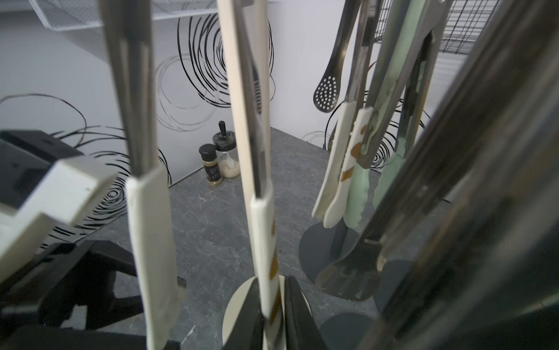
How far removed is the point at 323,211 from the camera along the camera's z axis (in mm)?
212

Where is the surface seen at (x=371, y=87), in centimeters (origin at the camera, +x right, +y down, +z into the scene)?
(7.4, -6.6, 16.1)

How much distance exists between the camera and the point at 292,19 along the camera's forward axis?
566 millimetres

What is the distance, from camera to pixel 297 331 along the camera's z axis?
2.45 inches

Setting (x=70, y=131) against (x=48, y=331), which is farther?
(x=70, y=131)

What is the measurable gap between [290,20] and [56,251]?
0.67 metres

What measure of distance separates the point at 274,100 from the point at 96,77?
51.1 centimetres

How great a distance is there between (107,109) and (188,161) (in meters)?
0.24

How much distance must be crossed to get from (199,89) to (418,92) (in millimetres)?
564

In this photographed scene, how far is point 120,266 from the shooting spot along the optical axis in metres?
0.15

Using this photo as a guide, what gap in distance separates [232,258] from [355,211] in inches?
10.51

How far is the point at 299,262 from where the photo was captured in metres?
0.38

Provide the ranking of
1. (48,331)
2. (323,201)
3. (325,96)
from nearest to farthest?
(48,331) → (323,201) → (325,96)

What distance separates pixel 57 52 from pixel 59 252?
412 millimetres

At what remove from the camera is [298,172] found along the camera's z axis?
1.872 feet

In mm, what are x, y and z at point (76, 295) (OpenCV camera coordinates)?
(-149, 83, 139)

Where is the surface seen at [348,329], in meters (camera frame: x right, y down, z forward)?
(0.105, 0.218, 0.302)

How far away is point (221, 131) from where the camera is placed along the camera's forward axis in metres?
0.50

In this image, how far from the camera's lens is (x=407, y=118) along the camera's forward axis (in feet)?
0.62

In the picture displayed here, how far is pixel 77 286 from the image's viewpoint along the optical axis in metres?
0.14

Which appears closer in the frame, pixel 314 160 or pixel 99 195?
pixel 99 195

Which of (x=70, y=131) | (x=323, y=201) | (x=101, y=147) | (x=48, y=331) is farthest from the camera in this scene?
(x=101, y=147)

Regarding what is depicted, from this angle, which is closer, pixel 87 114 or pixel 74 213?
pixel 74 213
